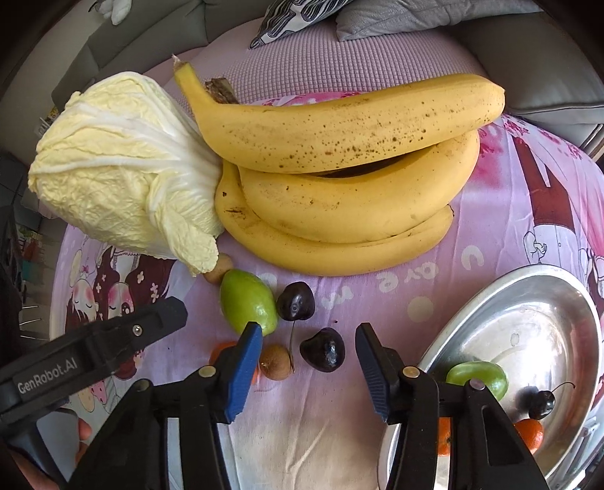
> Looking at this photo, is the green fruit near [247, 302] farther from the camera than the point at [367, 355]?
yes
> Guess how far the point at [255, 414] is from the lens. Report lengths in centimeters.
approx. 15.0 cm
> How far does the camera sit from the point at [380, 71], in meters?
approx. 0.239 m
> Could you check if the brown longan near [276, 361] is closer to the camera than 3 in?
no
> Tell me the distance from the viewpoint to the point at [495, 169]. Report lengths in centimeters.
approx. 16.2 cm
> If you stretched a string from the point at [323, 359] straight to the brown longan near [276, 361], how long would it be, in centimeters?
approx. 3.3 cm
